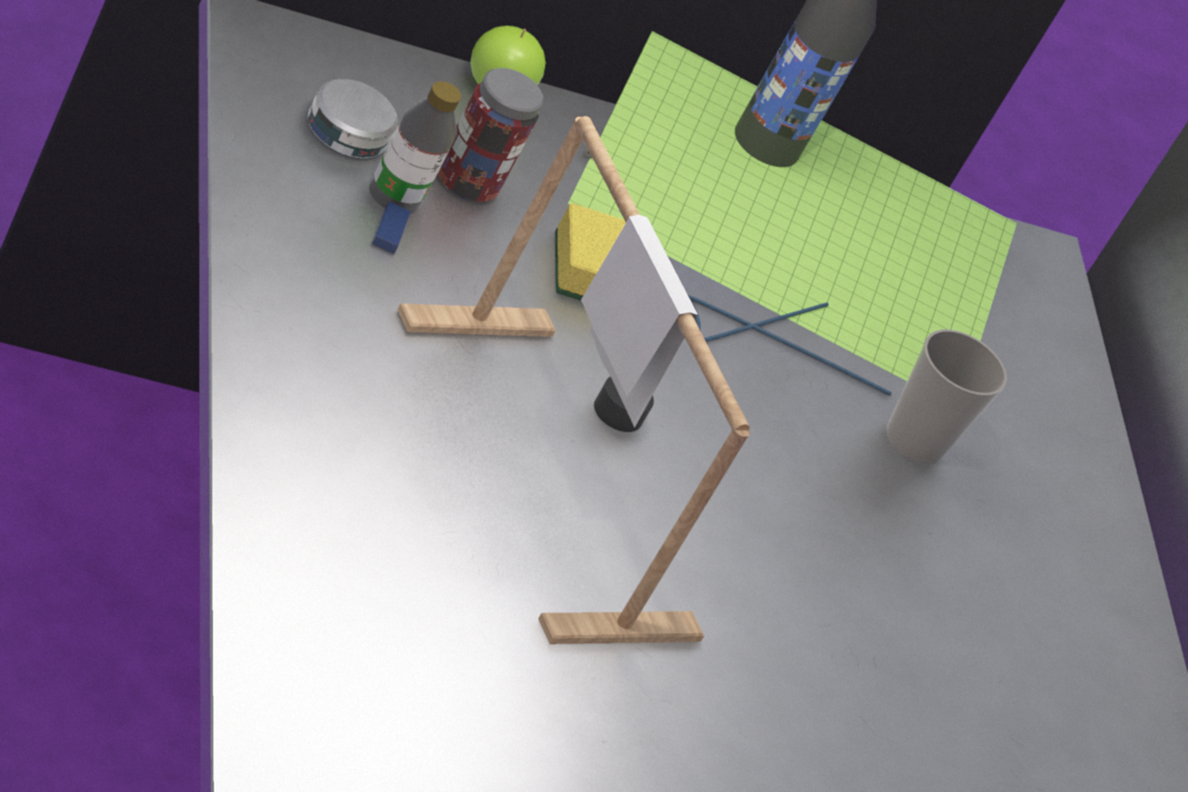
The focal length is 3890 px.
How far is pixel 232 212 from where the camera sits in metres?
3.692

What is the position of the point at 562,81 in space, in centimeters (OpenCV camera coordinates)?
(-3.6, -36.3, 449.2)

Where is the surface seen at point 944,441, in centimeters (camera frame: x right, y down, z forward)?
(34.4, 4.5, 382.8)

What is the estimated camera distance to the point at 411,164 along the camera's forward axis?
3756 millimetres

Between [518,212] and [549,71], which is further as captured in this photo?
[549,71]

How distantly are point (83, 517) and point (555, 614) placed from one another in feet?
4.030

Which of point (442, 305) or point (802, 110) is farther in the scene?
point (802, 110)

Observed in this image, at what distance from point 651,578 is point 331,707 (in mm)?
331

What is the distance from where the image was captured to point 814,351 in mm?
3912

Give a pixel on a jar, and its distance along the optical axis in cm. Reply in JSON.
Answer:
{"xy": [491, 134], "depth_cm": 379.6}

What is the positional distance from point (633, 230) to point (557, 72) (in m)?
1.044

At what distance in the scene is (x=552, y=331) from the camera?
3.747 meters

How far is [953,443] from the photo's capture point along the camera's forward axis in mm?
3846

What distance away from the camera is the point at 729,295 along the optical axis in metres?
3.920

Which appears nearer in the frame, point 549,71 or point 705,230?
point 705,230

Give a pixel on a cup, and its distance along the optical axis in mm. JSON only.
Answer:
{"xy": [944, 394], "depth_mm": 3781}

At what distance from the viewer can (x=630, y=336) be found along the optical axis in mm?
3462

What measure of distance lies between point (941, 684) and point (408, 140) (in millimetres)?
729

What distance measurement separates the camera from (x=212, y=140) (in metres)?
3.759
